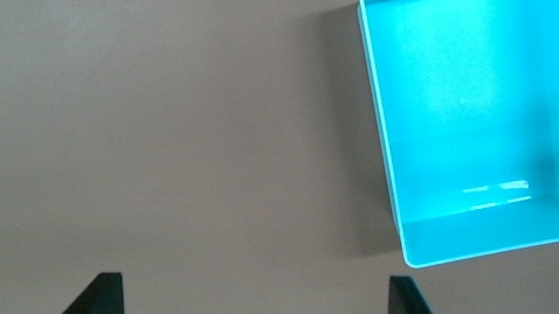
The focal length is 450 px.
Would you say the bin located at <380, 109> is left or right of the gripper? Tell me briefly.

It's right for the bin located at <380, 109>.

Tell me how far into the scene the bin located at <380, 109> sits, measured from the camera. Tell me briefly.

19.3 inches.

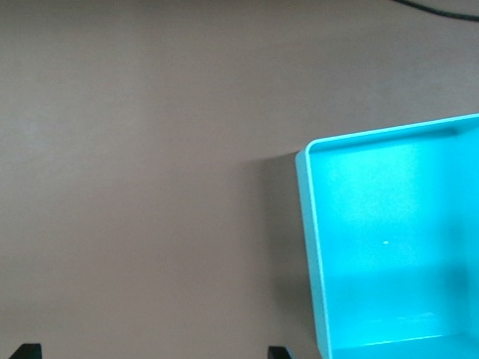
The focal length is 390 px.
Would you say the bin located at <312, 263> is left or right of the gripper? Tell me briefly.

It's right for the bin located at <312, 263>.

Tell me how far into the scene the bin located at <312, 263> sits, measured from the camera. Tell me briefly.

20.2 inches.

